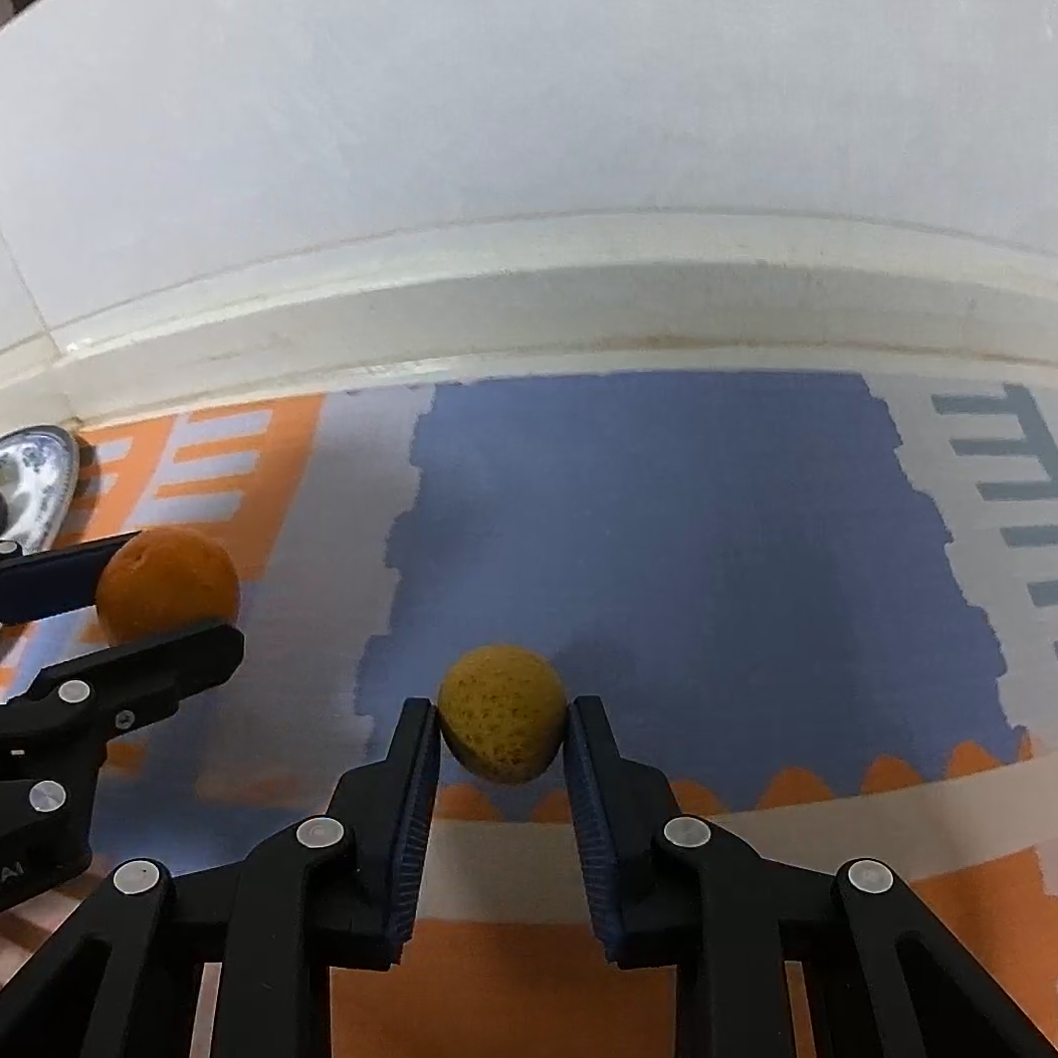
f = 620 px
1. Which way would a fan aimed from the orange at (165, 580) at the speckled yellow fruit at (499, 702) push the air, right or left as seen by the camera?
Right.
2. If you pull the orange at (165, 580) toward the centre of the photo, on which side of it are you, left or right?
Right.
